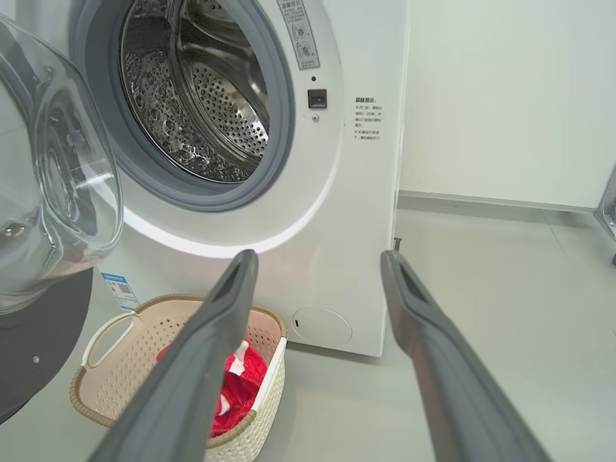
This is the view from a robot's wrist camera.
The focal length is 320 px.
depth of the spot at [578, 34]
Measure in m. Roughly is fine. It's roughly 0.64 metres from the lens.
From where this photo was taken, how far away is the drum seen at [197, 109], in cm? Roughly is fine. Approximately 76 centimetres.
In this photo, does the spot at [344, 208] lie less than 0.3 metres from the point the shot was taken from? No
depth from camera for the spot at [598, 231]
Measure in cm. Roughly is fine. It's about 88 centimetres away.
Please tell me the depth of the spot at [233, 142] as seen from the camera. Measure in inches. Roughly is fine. It's roughly 31 inches from the lens.
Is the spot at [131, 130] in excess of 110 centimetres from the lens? No
